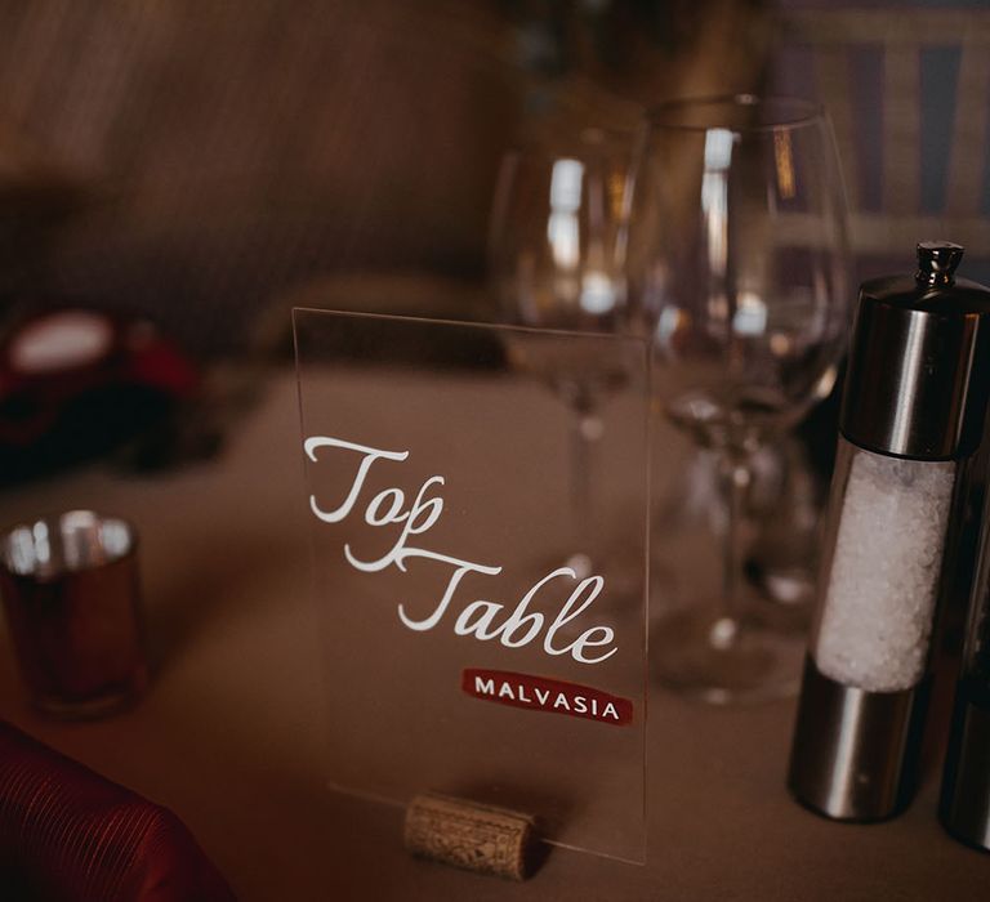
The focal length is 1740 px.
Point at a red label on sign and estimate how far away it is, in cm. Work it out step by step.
Pixel: (547, 695)
Edges: (462, 679), (632, 711)
Span in pixels = √((632 − 462)² + (711 − 679)²) = 173 px
Physical span ≈ 5.4 cm
Depth = focal length × physical span ÷ span in pixels = 1740 × 5.4 ÷ 173 = 54.3 cm
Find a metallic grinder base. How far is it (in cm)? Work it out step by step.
Pixel: (855, 748)
Edges: (844, 820), (864, 690)
Span in pixels = √((864 − 844)² + (820 − 690)²) = 132 px
Physical span ≈ 4.2 cm
Depth = focal length × physical span ÷ span in pixels = 1740 × 4.2 ÷ 132 = 55.4 cm
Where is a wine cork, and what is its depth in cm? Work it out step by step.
Pixel: (469, 835)
Edges: (406, 818), (530, 852)
Span in pixels = √((530 − 406)² + (852 − 818)²) = 129 px
Physical span ≈ 3.9 cm
Depth = focal length × physical span ÷ span in pixels = 1740 × 3.9 ÷ 129 = 52.6 cm
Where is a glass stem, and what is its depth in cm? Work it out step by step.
Pixel: (734, 536)
Edges: (726, 642), (736, 451)
Span in pixels = √((736 − 726)² + (642 − 451)²) = 191 px
Physical span ≈ 7.2 cm
Depth = focal length × physical span ÷ span in pixels = 1740 × 7.2 ÷ 191 = 65.6 cm
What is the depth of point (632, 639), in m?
0.520
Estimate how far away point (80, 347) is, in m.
0.777
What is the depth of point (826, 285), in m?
0.613
